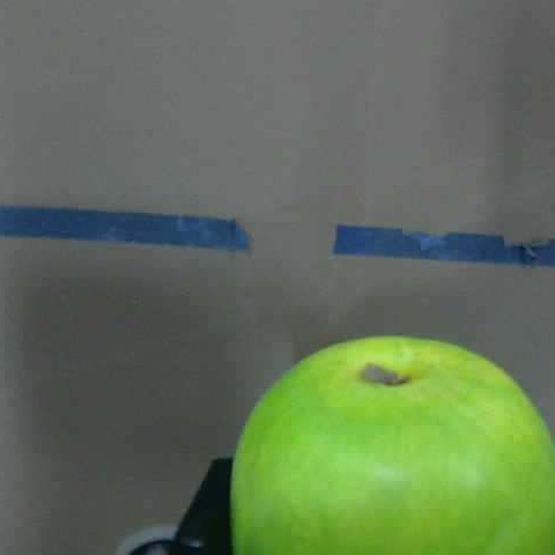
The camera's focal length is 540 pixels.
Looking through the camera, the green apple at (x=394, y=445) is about 13.1 centimetres away.
